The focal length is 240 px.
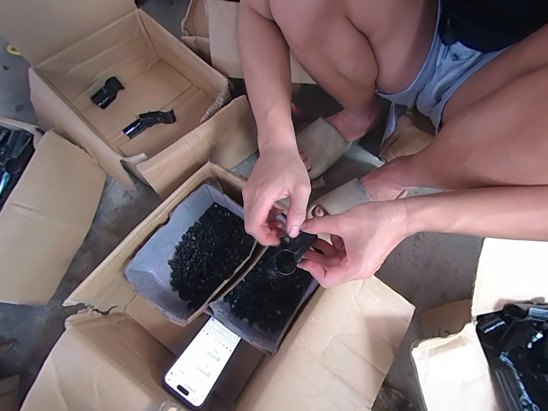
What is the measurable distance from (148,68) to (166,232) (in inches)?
20.62

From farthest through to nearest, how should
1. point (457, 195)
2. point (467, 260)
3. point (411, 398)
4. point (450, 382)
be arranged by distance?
point (467, 260)
point (411, 398)
point (450, 382)
point (457, 195)

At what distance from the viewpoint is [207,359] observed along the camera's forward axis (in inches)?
15.15

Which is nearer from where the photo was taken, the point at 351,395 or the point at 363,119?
the point at 351,395

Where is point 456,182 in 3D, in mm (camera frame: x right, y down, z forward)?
(235, -30, 309)

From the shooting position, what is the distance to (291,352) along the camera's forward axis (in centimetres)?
33.4

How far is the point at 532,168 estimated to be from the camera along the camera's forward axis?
220 millimetres

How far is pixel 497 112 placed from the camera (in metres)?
0.23

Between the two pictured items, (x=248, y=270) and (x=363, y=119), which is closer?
(x=248, y=270)

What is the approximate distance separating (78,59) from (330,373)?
2.647 feet

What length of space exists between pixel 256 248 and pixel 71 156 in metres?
0.43

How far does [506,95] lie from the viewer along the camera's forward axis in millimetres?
230

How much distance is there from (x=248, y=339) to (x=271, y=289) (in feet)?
0.35

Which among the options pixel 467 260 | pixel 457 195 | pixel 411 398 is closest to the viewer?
pixel 457 195

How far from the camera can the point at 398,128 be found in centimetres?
53.2

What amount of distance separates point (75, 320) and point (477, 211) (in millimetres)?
533

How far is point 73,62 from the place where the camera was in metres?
0.55

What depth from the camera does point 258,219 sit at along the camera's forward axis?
28.4 centimetres

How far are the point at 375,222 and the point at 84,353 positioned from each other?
1.362 feet

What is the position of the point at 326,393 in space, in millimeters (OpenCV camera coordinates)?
(69, 250, 321)

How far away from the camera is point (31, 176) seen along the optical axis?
0.43 metres

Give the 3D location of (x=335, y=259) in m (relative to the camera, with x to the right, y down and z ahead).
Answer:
(0.079, 0.069, 0.309)
